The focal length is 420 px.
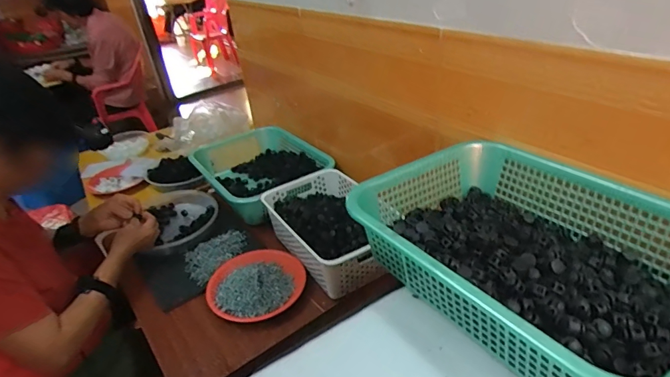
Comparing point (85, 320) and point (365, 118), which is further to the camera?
point (365, 118)

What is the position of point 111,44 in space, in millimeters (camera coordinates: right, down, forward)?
(-1299, -839, 2439)

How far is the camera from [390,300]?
517mm

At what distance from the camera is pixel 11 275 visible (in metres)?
0.725

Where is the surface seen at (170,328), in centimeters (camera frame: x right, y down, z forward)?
(-31.1, 26.5, 79.4)

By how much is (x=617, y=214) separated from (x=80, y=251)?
1068 millimetres

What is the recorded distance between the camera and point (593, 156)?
22.42 inches

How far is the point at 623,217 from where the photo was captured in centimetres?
53.2

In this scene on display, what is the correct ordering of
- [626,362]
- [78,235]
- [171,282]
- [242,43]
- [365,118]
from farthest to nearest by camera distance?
[242,43] > [365,118] > [78,235] > [171,282] > [626,362]

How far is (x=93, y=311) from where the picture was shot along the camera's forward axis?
0.796m

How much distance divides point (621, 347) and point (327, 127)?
3.244 ft

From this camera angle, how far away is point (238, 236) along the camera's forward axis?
3.281 ft

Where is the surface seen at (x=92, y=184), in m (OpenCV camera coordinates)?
(-0.807, -0.012, 1.396)

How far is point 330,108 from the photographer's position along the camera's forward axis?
1247mm

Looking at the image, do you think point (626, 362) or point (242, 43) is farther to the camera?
point (242, 43)

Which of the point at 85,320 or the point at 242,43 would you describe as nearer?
the point at 85,320

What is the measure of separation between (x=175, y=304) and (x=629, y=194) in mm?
789

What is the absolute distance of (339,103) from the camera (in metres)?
1.233

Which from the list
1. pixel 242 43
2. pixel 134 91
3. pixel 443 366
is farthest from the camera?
pixel 134 91

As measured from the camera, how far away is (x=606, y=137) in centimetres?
54.4

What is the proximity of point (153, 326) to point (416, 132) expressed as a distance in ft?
2.587

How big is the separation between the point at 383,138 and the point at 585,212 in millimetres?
678

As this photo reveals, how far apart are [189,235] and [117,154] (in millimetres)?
707
